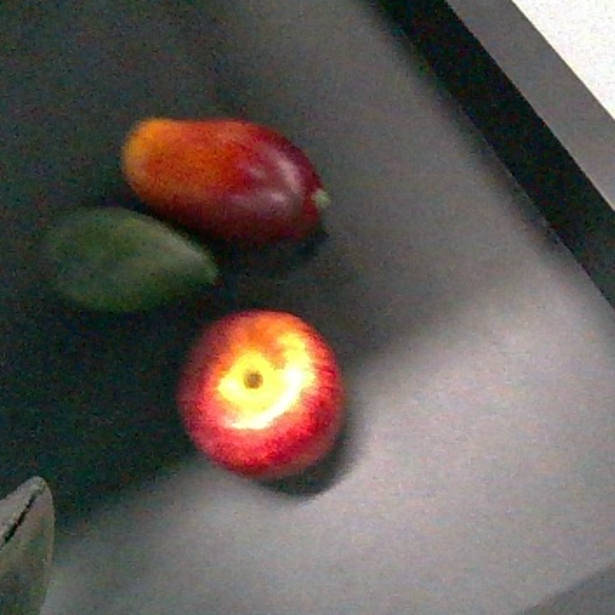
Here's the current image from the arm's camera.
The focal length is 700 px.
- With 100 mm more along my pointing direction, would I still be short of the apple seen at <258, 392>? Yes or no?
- yes
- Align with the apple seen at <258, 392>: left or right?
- left
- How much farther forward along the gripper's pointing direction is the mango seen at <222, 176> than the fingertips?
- approximately 273 mm
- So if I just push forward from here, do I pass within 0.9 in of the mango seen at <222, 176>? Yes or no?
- no
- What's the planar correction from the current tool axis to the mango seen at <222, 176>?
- left 39 mm, down 29 mm
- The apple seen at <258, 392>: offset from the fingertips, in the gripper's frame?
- left 19 mm, down 100 mm, forward 183 mm
